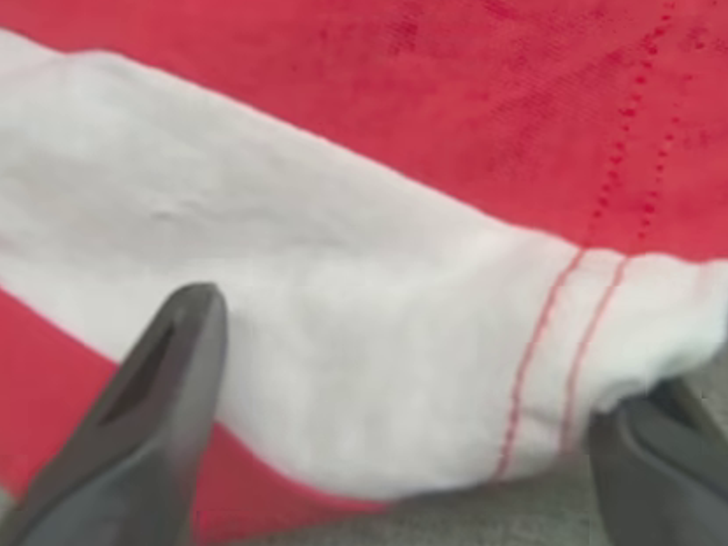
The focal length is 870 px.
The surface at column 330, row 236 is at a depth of 10.7 cm.
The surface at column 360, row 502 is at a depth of 10.1 cm.
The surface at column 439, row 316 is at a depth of 9.7 cm.
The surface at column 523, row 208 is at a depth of 10.3 cm.
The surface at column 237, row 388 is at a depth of 10.7 cm.
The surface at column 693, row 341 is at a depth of 8.6 cm.
